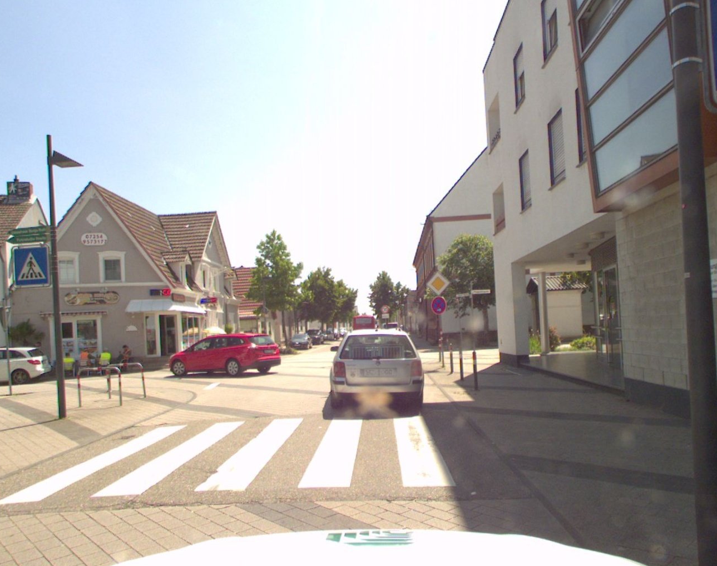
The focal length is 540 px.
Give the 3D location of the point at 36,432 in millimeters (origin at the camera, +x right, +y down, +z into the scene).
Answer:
(-5520, 2543, 9075)

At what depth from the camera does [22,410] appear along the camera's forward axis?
12.1m

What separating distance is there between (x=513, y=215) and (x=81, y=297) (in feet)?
69.5

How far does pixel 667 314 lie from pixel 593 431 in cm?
210

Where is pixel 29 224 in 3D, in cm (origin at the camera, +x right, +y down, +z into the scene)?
(-1786, -300, 2968)

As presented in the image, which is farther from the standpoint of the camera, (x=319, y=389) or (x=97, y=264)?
(x=97, y=264)

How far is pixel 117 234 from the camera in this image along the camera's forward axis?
2734 cm

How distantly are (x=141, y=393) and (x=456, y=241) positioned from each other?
22.7 metres

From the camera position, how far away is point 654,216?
7.88m

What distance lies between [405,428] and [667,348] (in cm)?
389

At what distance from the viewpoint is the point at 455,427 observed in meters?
7.67

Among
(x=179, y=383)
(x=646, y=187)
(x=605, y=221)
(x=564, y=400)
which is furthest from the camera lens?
(x=179, y=383)

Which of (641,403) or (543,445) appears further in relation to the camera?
(641,403)

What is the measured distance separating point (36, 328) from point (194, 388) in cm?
1537

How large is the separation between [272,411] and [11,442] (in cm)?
411

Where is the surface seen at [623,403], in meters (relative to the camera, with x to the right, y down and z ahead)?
(4.16, 1.89, 8.35)

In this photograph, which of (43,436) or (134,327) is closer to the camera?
(43,436)

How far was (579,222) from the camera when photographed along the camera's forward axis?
10.8 m

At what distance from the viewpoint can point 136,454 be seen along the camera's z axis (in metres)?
6.87

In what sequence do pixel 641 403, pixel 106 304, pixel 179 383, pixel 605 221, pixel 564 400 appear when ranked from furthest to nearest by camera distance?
1. pixel 106 304
2. pixel 179 383
3. pixel 605 221
4. pixel 564 400
5. pixel 641 403

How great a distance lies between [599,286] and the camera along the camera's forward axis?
1420 centimetres

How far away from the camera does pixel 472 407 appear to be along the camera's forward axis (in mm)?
9245

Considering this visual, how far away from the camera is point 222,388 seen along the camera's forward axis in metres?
14.7
